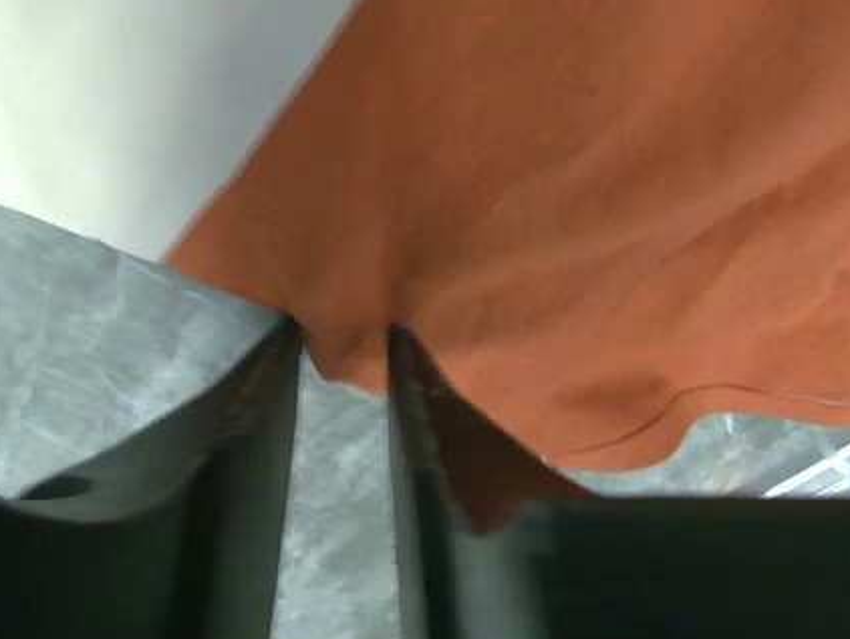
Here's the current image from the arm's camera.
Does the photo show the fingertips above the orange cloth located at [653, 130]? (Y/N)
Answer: N
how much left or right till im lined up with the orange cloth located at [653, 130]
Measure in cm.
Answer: 5.0 cm to the right
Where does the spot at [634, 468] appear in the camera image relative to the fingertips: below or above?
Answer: below
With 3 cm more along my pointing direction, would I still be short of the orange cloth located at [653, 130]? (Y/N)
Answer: N
